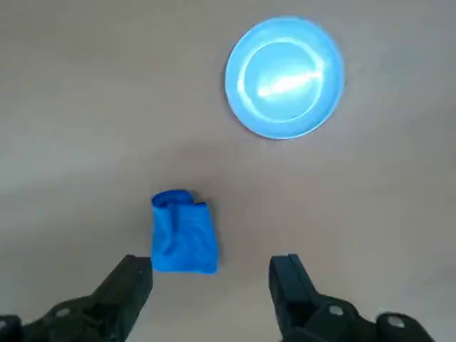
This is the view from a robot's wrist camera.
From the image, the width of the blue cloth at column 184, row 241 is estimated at 0.113 m.
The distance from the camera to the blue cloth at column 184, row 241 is 0.521 m.
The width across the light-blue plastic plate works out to 0.200 m.
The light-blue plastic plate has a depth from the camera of 0.480 m.
